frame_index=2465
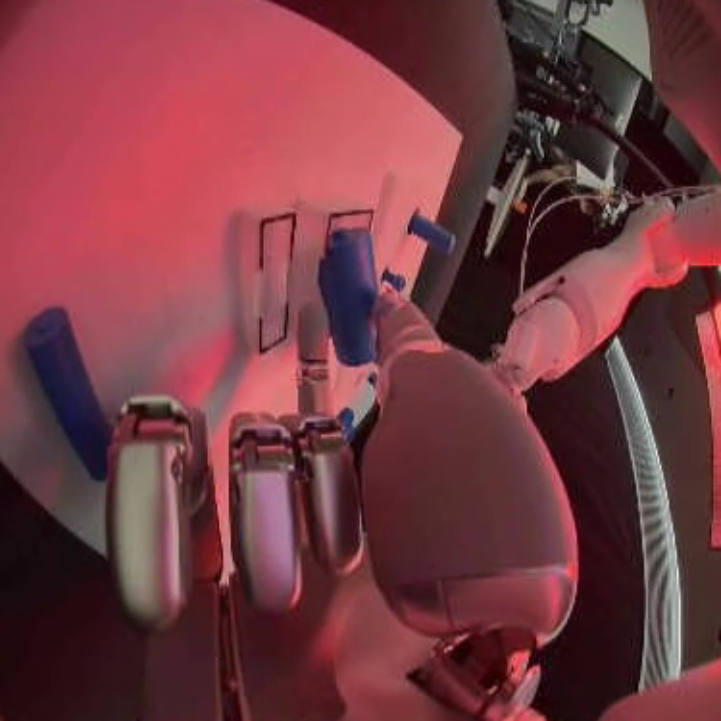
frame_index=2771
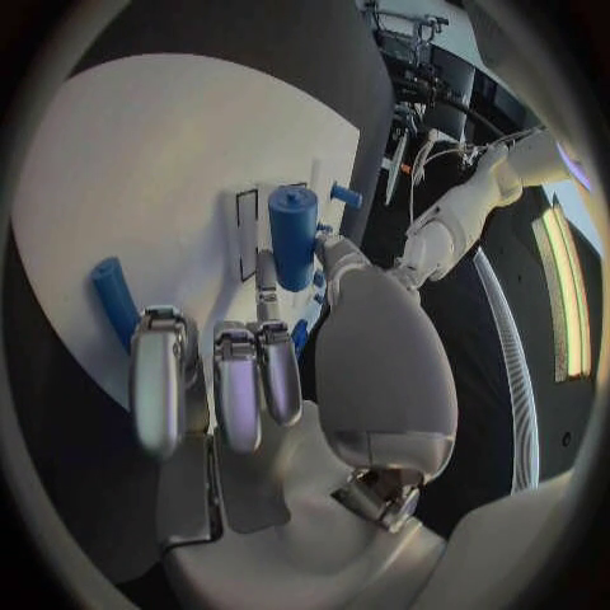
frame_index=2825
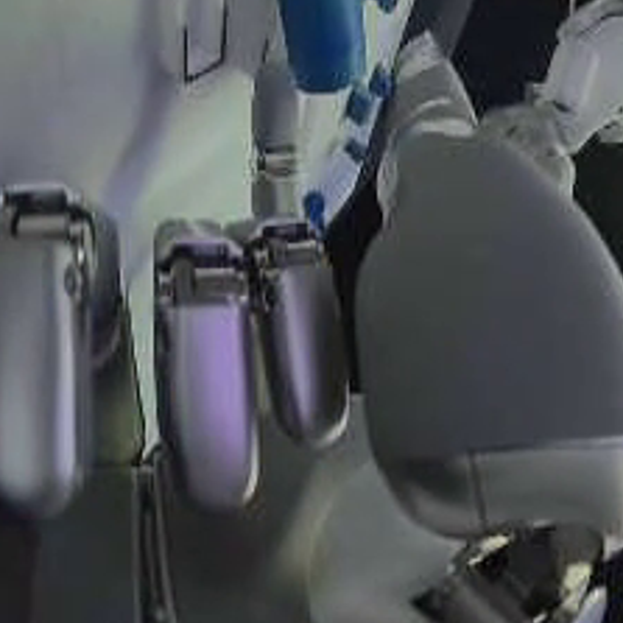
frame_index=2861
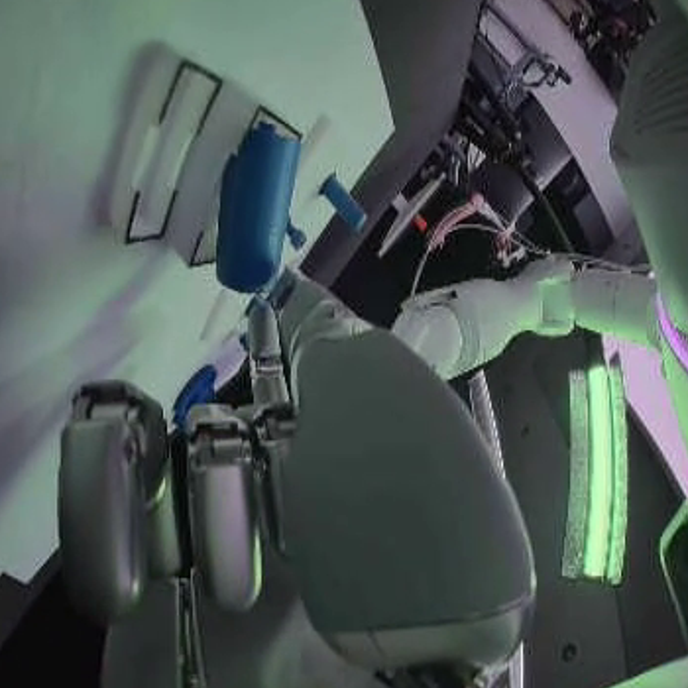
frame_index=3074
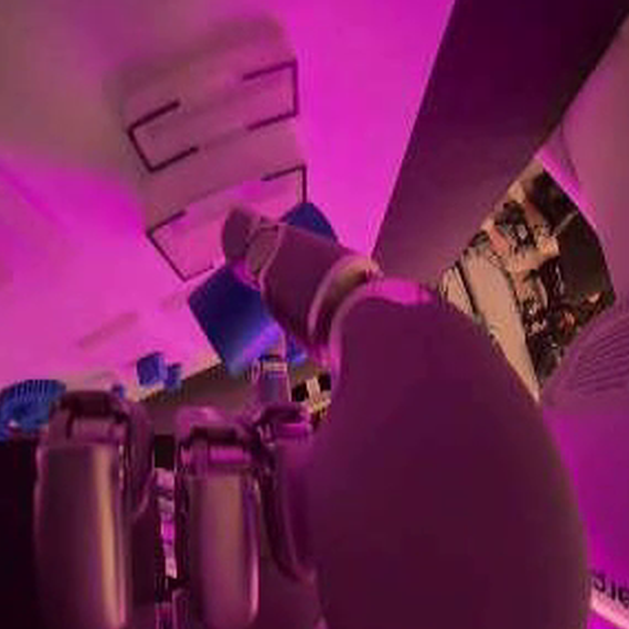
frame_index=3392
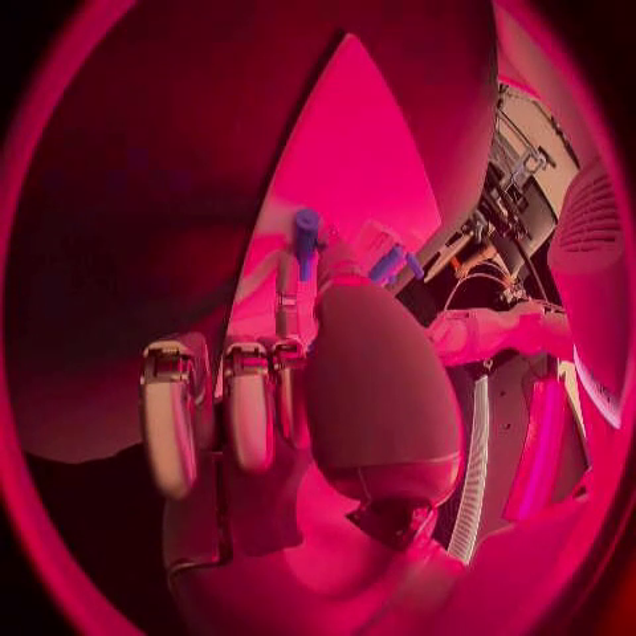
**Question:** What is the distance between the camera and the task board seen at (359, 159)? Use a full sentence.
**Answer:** The distance between the lens and the task board seen at (359, 159) is 9.1 cm.

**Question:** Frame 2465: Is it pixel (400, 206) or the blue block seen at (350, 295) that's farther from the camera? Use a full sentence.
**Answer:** Measured from the camera, the farther of pixel (400, 206) and the blue block seen at (350, 295) is pixel (400, 206).

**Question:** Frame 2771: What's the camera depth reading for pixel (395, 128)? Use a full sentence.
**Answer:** Looking through the camera, pixel (395, 128) is about 99.4 cm away.

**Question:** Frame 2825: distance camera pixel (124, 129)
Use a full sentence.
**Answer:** The distance from the camera to pixel (124, 129) is 11.9 cm.

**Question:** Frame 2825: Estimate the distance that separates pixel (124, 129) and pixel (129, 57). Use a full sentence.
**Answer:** The estimated distance from pixel (129, 57) to pixel (124, 129) is 2.4 cm.

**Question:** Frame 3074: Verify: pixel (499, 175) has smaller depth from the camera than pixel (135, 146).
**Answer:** Nope.

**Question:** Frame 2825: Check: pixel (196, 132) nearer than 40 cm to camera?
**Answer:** Yep.

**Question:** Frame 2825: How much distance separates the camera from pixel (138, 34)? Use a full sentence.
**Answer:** From where the picture was taken, pixel (138, 34) is about 9.8 cm away.

